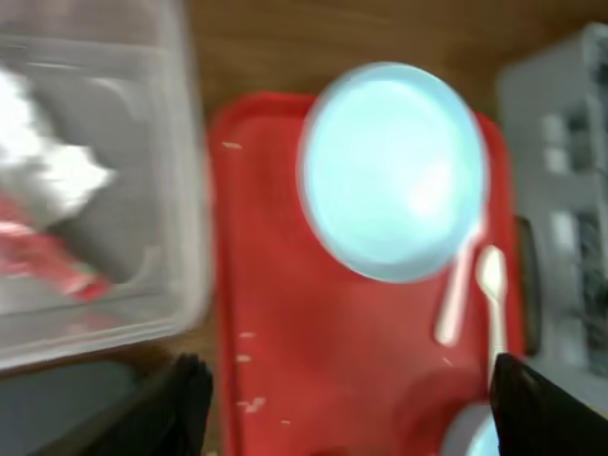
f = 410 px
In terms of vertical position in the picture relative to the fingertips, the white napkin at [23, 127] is further up.
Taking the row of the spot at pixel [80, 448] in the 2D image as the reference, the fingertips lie above it.
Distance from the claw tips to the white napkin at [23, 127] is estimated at 10.2 inches.
